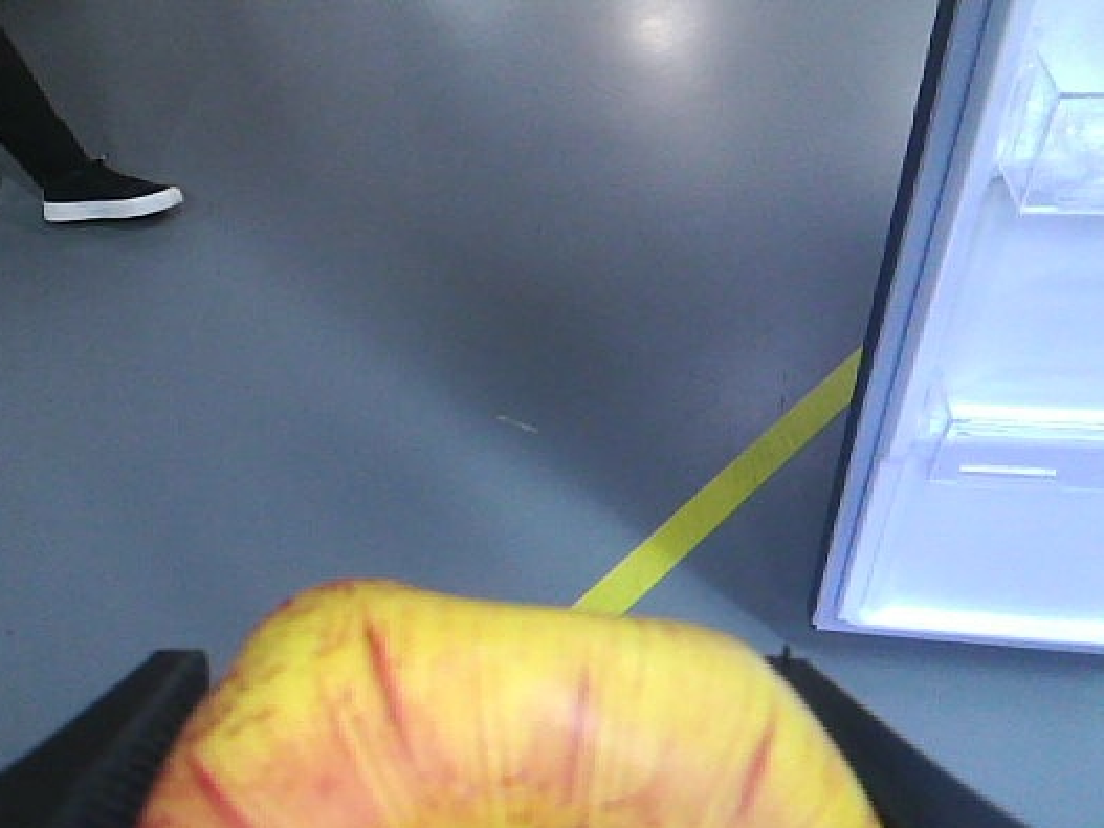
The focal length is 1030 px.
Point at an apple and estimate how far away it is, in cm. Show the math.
Location: (434, 797)
Edges: (151, 793), (862, 793)
Size in pixels = 862 - 151 = 711 px
Physical size: about 5.8 cm
Distance = focal length * physical size / size in pixels = 1030 * 5.8 / 711 = 8.4 cm
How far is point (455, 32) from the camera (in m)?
2.377
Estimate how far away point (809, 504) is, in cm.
137.7
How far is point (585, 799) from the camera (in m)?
0.082
